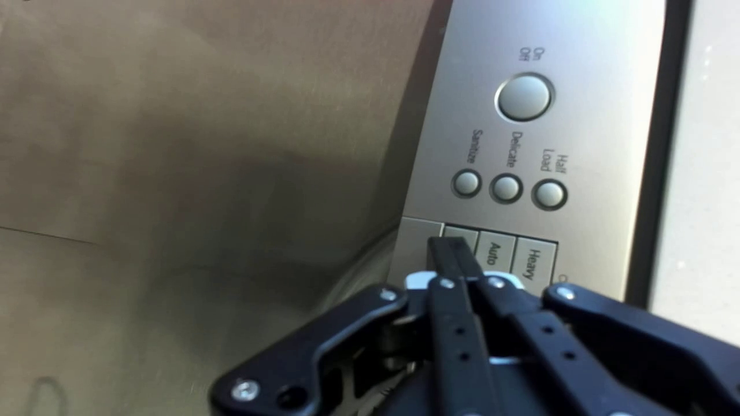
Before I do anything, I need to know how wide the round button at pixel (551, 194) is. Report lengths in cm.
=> 1.3 cm
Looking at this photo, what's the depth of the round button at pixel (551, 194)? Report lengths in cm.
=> 17.1 cm
